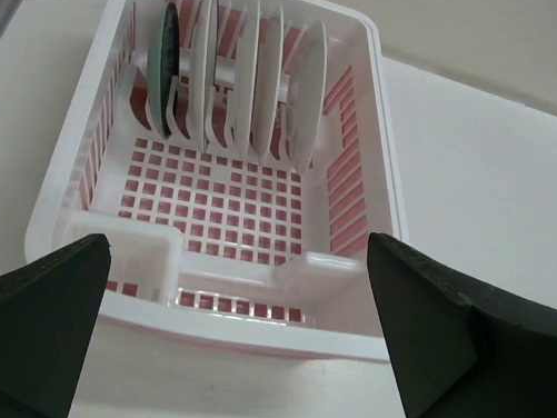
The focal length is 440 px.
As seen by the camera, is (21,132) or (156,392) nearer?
(156,392)

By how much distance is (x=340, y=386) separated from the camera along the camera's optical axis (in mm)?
476

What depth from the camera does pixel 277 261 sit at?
0.499 meters

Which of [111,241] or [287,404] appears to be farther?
[287,404]

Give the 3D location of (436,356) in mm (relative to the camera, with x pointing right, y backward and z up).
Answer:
(35, -99, -32)

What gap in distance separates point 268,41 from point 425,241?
347mm

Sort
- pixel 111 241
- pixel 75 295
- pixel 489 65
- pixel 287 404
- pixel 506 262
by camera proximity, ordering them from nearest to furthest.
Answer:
pixel 75 295
pixel 111 241
pixel 287 404
pixel 506 262
pixel 489 65

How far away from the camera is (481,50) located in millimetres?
777

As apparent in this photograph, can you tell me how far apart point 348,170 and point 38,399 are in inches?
17.15

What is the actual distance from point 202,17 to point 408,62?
0.508 metres

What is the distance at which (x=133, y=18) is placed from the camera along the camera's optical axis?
1.598 feet

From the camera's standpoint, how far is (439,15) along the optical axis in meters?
0.717

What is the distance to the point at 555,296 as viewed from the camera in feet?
2.137

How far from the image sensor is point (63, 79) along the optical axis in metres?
0.524

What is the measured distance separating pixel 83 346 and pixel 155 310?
179 mm

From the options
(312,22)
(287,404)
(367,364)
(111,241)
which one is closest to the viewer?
(111,241)

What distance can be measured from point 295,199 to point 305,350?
0.816 ft

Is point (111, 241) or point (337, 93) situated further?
point (337, 93)

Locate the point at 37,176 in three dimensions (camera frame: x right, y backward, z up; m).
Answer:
(-0.264, -0.458, 0.036)

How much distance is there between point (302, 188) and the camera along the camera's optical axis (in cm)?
55.9

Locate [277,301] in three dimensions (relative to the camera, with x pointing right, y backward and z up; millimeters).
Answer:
(-2, -472, -99)

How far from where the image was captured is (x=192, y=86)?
0.419 m

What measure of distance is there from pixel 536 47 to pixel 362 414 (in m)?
0.681
